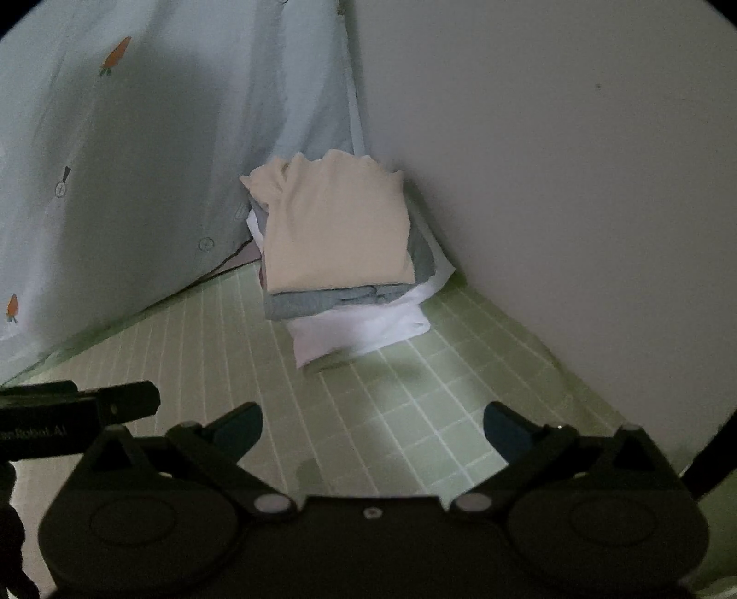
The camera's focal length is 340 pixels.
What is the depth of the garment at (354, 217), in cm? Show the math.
Actual size ≈ 16.6 cm
Endpoints: (267, 226), (406, 213)
Size in the image = √((406 - 267)² + (226 - 213)²) = 140 px
Depth = focal length × actual size / size in the image = 340 × 16.6 / 140 = 40.3 cm
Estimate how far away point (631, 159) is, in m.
0.161
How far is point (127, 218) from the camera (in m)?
0.456
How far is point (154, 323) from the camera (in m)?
0.439
